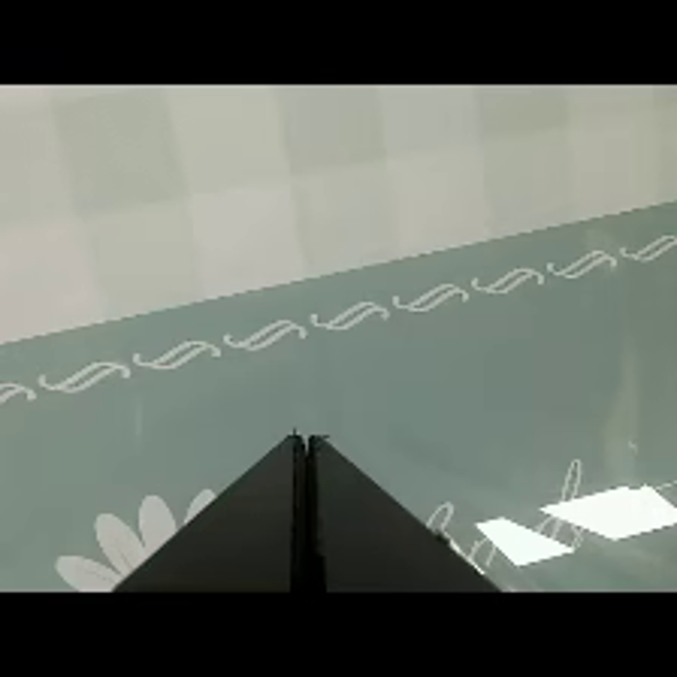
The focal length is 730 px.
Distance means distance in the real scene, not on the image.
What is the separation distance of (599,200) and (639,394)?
0.304ft

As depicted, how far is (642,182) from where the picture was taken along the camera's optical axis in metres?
0.314

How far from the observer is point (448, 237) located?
298 mm

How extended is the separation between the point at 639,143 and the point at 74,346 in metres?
0.247

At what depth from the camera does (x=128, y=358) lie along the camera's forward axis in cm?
27.7

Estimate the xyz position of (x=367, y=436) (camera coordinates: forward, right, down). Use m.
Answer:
(0.308, 0.022, 0.037)

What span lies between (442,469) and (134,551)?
5.31 inches

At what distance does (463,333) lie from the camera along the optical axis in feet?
1.015

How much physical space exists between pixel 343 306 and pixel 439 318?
0.043 meters

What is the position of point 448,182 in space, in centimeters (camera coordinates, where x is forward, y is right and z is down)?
(29.3, 5.4, -6.8)

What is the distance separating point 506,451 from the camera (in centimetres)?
32.6

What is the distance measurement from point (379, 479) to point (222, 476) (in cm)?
6.8

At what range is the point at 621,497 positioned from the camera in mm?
345

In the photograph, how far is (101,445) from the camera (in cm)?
28.2

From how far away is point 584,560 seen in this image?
34.8cm

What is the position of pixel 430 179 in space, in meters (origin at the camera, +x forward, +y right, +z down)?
(0.291, 0.046, -0.068)

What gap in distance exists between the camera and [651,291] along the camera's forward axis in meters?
0.327

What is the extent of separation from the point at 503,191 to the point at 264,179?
0.328 feet
